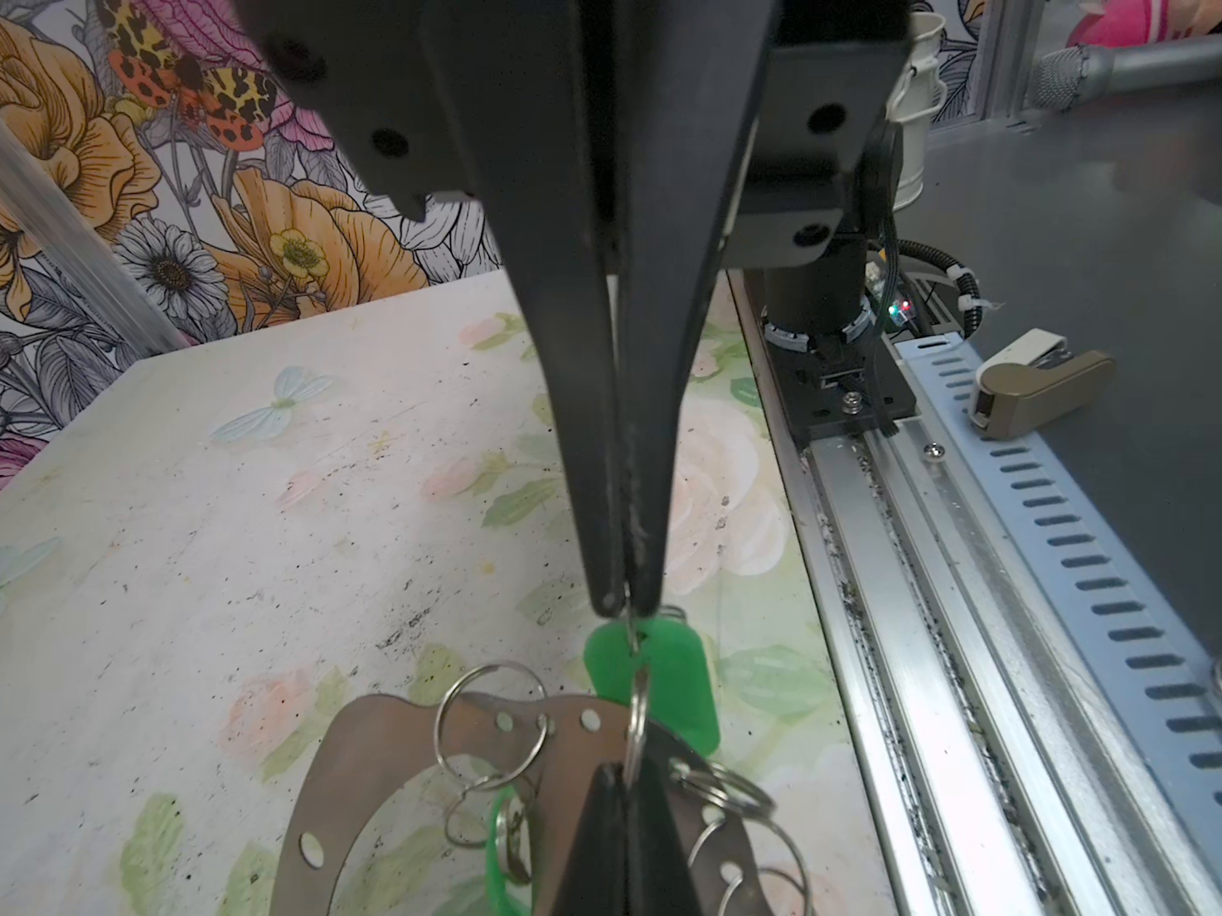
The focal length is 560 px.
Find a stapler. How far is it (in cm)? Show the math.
Pixel: (1037, 381)
Endpoints: (1017, 339), (1055, 417)
Span in the image = √((1055 - 1017)² + (417 - 339)²) = 87 px
Actual span ≈ 4.5 cm
Distance = focal length × actual span / span in the image = 560 × 4.5 / 87 = 29.0 cm
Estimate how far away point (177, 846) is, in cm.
25.6
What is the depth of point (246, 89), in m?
0.578
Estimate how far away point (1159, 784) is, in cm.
18.9
